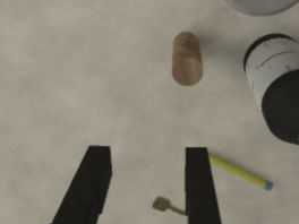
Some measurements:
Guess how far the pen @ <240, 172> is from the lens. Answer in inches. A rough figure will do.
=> 16
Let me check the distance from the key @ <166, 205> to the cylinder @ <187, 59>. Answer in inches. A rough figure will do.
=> 10
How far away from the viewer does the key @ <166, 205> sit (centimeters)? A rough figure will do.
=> 46
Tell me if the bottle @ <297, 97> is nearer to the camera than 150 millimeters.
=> no
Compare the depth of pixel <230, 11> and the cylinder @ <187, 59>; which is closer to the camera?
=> cylinder @ <187, 59>
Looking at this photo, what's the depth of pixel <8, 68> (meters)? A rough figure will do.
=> 0.37
